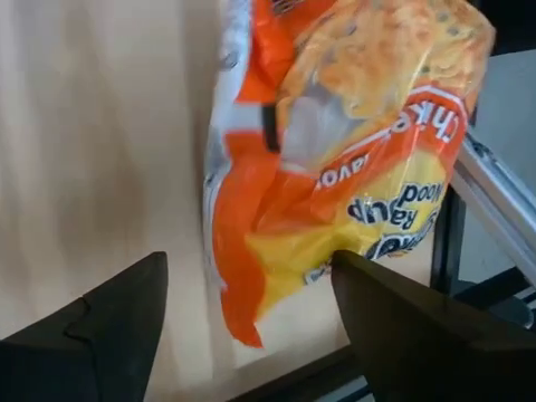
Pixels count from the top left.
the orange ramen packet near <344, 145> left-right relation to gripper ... Right.
